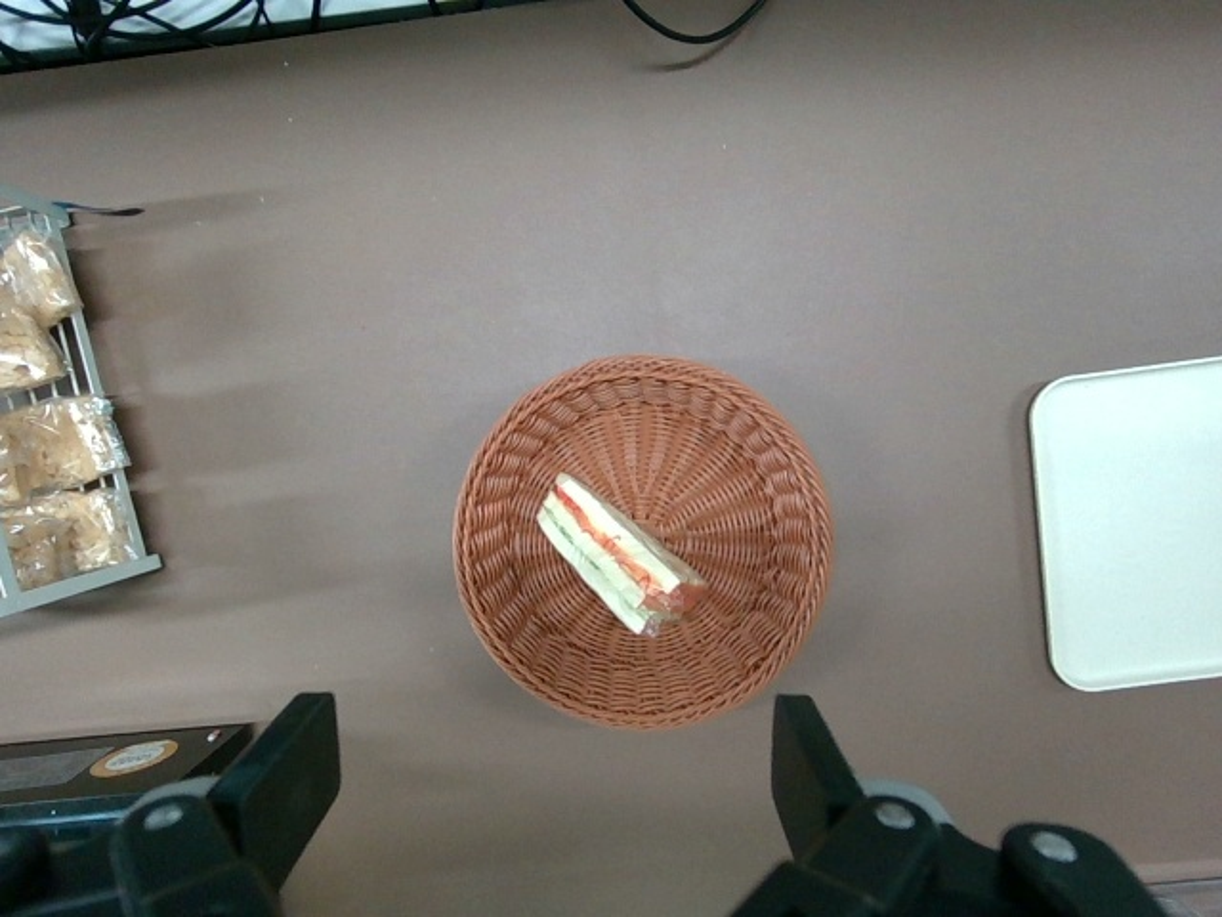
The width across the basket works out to 290 mm.
